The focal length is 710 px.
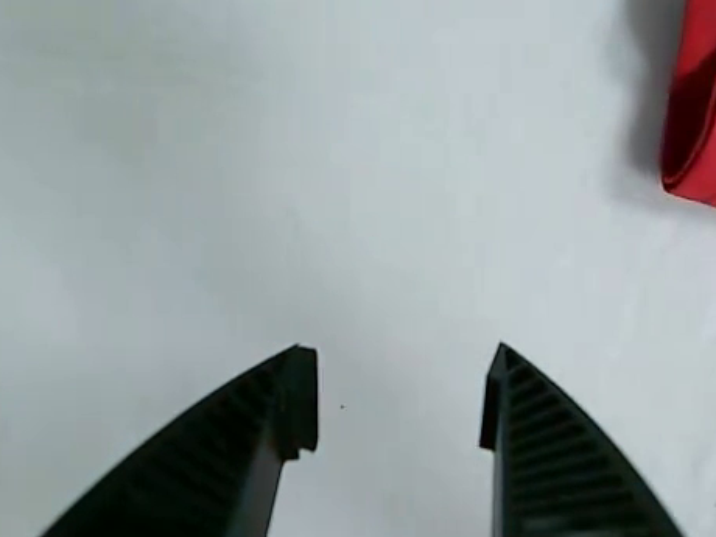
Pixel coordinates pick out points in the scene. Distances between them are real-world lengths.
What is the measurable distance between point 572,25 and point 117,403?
0.207 m

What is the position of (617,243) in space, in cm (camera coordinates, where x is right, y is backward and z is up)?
(8.3, -23.1, 0.8)

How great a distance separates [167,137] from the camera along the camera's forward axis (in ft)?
0.820

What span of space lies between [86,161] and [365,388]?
5.12 inches

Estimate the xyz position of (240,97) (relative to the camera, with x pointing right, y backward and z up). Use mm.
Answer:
(-41, -245, 60)

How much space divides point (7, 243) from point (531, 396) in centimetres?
22.0

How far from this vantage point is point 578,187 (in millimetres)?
231

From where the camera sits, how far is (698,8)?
0.213 m

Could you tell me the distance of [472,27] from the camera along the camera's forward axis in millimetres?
229

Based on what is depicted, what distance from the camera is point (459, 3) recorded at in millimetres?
229

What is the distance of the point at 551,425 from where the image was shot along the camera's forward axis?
0.358 ft

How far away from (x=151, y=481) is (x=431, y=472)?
167mm

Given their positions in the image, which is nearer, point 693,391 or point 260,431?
point 260,431

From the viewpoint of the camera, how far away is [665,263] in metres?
0.228

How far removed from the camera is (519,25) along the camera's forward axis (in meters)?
0.227

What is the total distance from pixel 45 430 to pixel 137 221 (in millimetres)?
92

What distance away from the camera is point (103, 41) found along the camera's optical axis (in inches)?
9.72

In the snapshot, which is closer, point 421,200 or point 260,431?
point 260,431

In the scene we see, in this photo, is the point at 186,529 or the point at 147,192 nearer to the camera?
the point at 186,529

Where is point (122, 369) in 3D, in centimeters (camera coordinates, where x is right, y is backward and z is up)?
(-8.9, -26.4, -3.8)

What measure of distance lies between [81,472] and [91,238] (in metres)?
0.092
